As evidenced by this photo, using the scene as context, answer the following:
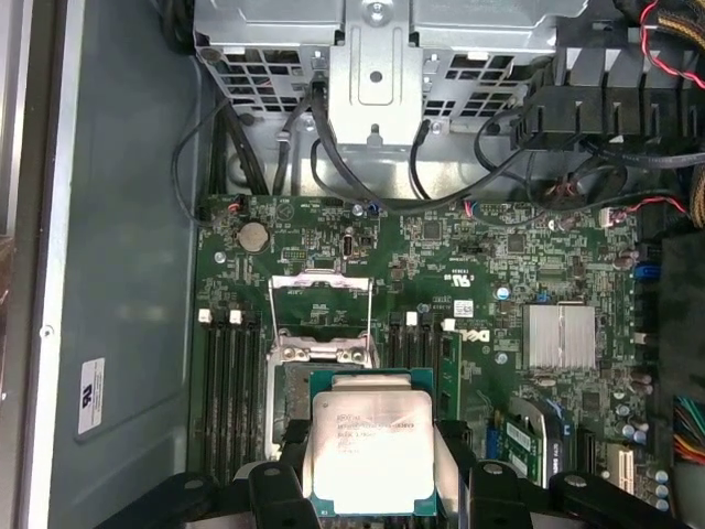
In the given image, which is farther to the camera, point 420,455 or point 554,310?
point 554,310

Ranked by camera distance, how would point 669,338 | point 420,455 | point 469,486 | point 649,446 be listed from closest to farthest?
point 469,486
point 420,455
point 669,338
point 649,446

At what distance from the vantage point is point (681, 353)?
255 millimetres

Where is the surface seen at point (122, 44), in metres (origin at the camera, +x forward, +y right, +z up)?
(0.203, -0.107, 0.106)

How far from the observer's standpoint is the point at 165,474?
273 mm

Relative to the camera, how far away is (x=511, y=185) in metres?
0.315

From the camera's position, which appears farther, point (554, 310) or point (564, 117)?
point (554, 310)

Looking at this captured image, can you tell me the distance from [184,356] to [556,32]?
0.956 feet

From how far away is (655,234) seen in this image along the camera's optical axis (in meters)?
0.281

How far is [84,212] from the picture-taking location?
0.179m

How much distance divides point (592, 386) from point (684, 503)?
0.287 feet

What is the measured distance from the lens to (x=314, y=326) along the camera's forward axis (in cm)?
29.9

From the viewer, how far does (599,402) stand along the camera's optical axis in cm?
29.3

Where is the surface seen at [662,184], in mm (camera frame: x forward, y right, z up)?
(290, 210, 57)

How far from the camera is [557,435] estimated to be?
8.89 inches

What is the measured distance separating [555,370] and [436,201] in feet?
0.459

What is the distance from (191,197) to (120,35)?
0.365ft
